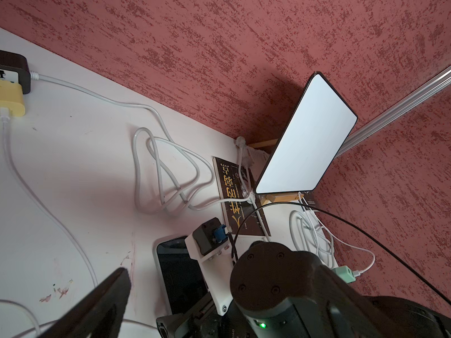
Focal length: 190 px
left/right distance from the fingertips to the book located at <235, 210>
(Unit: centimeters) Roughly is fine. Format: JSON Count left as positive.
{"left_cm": -4}

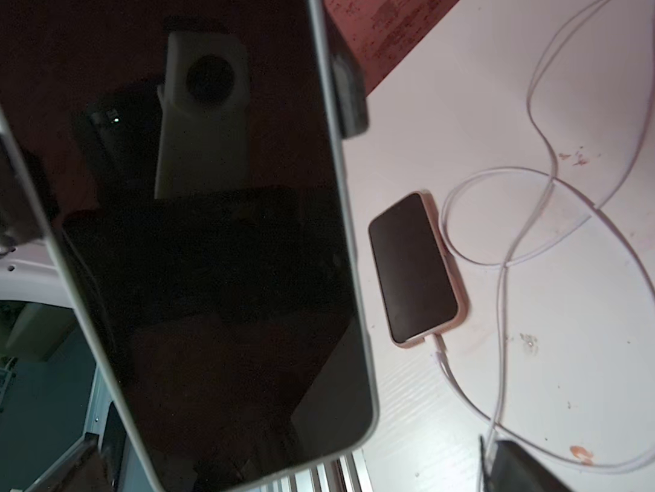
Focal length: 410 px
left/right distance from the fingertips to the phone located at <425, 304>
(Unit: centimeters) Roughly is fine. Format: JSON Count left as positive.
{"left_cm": -12}

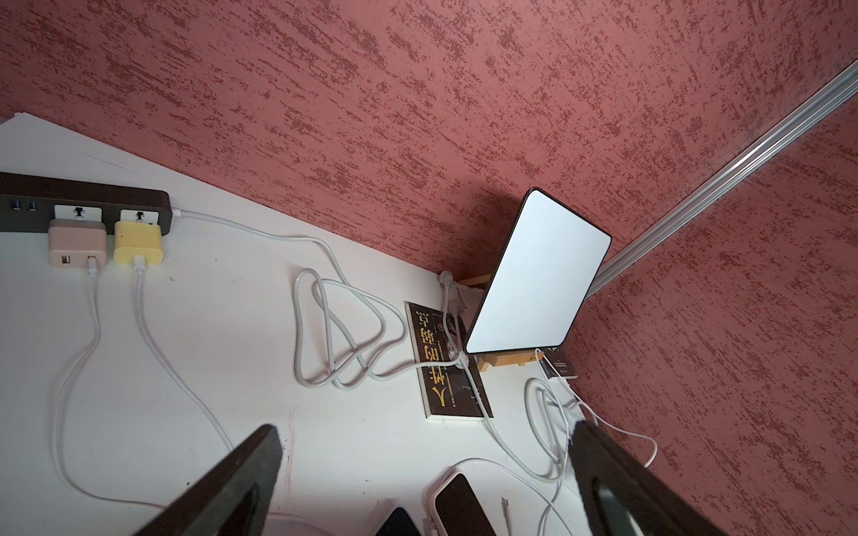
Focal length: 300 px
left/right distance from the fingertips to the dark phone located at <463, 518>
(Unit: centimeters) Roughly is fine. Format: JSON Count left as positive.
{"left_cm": -5}

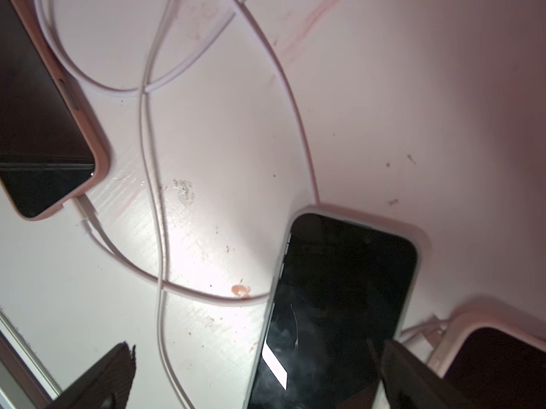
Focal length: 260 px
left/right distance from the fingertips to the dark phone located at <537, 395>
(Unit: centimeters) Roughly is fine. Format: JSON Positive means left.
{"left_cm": -15}

